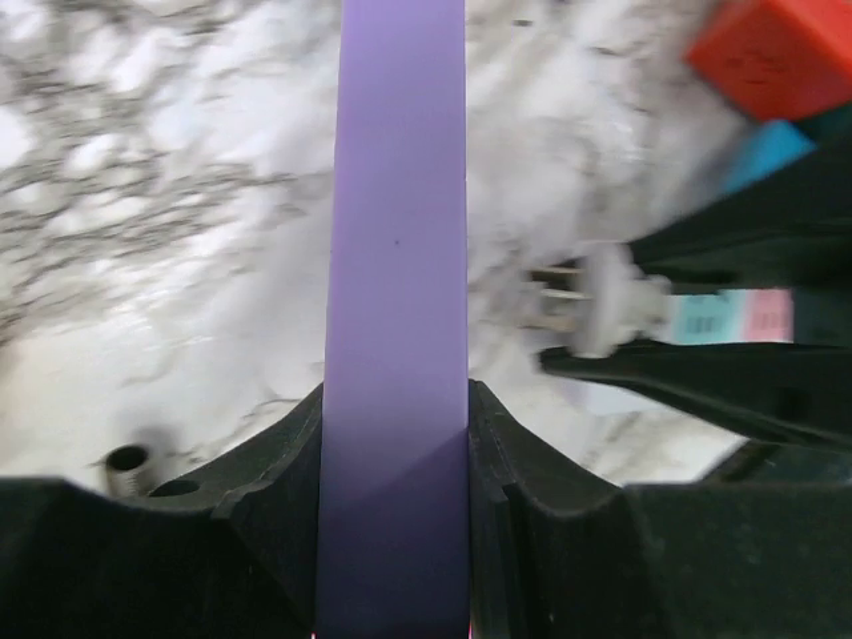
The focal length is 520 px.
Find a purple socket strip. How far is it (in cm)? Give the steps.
Pixel: (392, 553)
Edge pixels: (328, 319), (465, 319)
Size in pixels = 465 − 328 = 137 px
Real size ≈ 3.0 cm
Depth = focal length × real size / size in pixels = 520 × 3.0 / 137 = 11.4 cm
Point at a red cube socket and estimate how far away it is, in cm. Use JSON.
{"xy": [776, 56], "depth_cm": 21.9}
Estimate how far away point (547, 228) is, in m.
0.260
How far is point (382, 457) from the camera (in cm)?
10.7
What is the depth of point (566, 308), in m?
0.135
